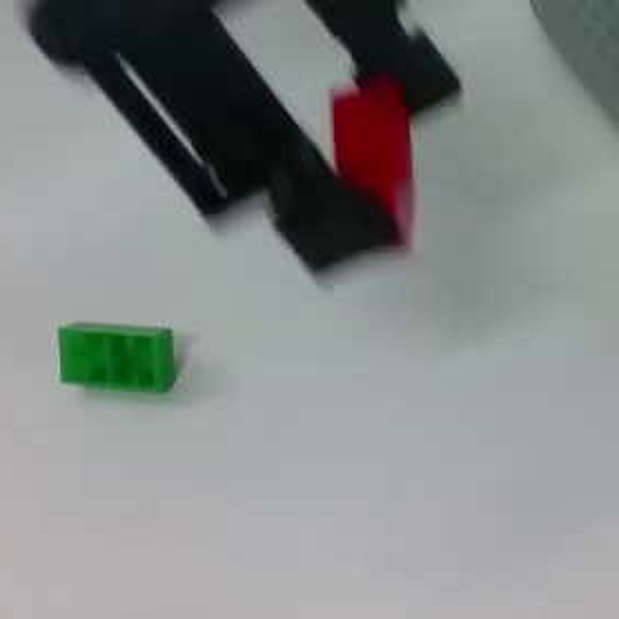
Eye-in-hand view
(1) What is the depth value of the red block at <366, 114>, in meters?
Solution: 0.315 meters.
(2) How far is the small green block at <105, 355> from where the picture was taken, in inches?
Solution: 14.7 inches.
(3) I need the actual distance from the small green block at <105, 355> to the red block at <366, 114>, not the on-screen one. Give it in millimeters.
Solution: 113 millimeters.
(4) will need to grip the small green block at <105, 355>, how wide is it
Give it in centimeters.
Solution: 1.7 centimeters.
